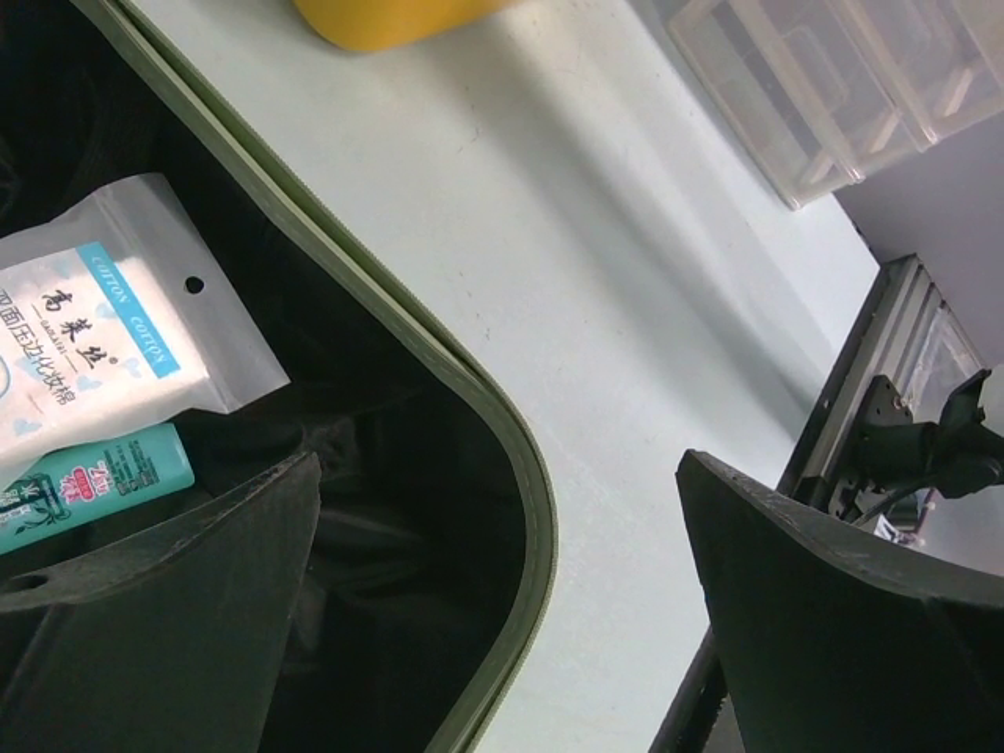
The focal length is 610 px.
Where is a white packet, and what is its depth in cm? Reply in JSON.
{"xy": [94, 330], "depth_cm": 24.4}
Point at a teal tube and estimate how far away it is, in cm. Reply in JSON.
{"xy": [88, 487], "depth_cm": 26.3}
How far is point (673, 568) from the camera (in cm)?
46.8
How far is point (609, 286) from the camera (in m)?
0.490
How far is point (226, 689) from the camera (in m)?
0.096
